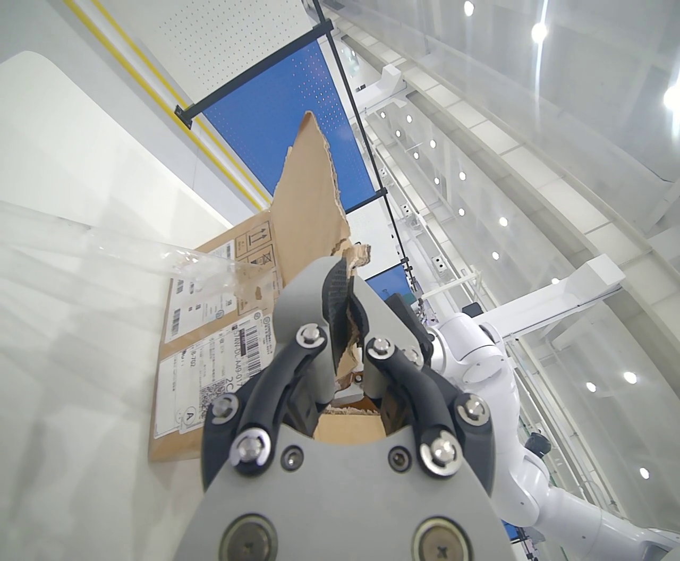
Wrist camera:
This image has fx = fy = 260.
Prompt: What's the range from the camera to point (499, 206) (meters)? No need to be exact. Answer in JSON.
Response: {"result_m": 7.7}

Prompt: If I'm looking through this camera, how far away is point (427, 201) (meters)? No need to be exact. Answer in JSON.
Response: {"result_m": 9.2}

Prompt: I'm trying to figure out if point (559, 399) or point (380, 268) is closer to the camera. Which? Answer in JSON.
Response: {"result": "point (380, 268)"}

